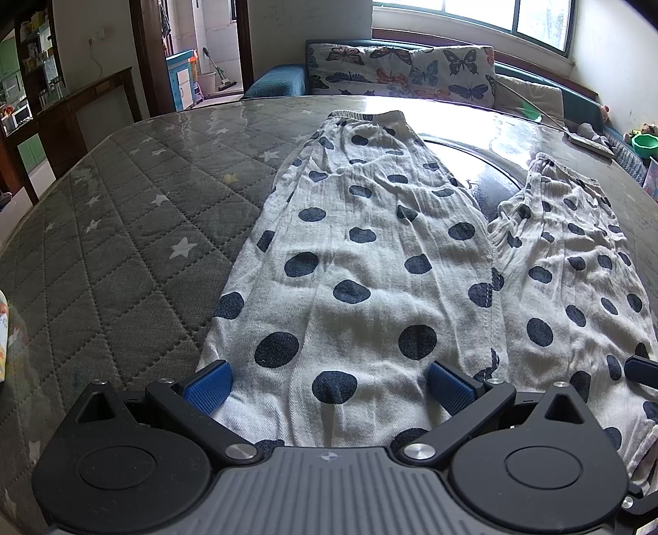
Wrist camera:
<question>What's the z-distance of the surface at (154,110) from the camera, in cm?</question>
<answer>Maybe 178 cm.</answer>
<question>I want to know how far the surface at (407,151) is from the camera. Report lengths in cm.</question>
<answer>Close to 34 cm.</answer>
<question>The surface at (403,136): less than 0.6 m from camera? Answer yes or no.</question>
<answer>Yes.</answer>
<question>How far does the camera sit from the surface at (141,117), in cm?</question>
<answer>Roughly 178 cm from the viewpoint.</answer>
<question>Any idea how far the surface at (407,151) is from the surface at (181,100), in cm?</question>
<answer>About 323 cm.</answer>
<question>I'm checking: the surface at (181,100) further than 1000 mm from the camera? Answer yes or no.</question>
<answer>Yes.</answer>
